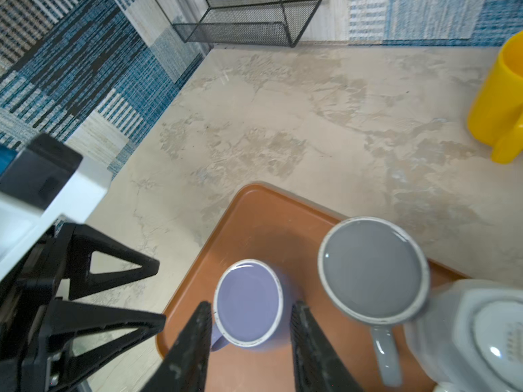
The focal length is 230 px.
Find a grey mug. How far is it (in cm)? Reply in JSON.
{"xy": [372, 268], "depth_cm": 17.4}
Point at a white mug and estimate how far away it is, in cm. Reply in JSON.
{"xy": [498, 337], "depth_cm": 13.4}
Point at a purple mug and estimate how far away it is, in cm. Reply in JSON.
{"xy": [248, 303], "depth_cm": 22.3}
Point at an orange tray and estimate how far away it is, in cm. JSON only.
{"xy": [256, 216], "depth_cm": 36.0}
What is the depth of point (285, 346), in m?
0.27
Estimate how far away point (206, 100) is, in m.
0.57
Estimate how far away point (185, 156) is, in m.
0.50
